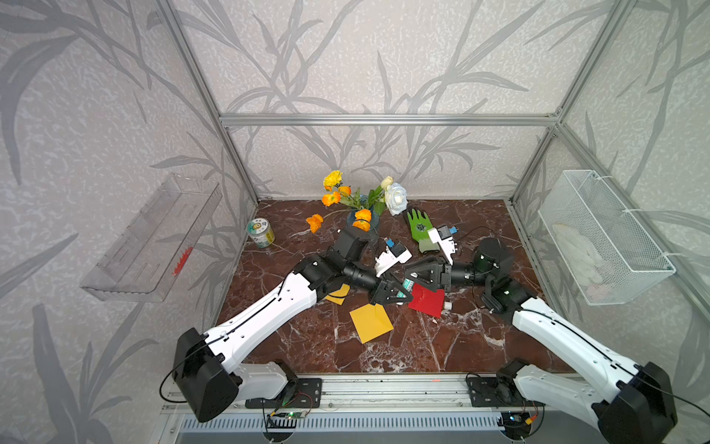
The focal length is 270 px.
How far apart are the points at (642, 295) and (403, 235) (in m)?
0.709
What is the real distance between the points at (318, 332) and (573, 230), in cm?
85.0
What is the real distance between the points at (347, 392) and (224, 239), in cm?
69.9
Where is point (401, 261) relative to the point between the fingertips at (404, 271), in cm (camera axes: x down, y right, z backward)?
-2.9, -1.3, 3.7
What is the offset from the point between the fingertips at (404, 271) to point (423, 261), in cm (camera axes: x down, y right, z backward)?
-2.3, 4.8, -1.9
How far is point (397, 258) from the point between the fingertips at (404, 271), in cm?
6.1
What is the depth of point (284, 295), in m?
0.485
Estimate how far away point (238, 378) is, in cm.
47.2
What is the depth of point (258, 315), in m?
0.453
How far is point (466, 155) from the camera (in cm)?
110.7
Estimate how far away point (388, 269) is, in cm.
60.4
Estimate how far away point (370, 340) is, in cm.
84.6
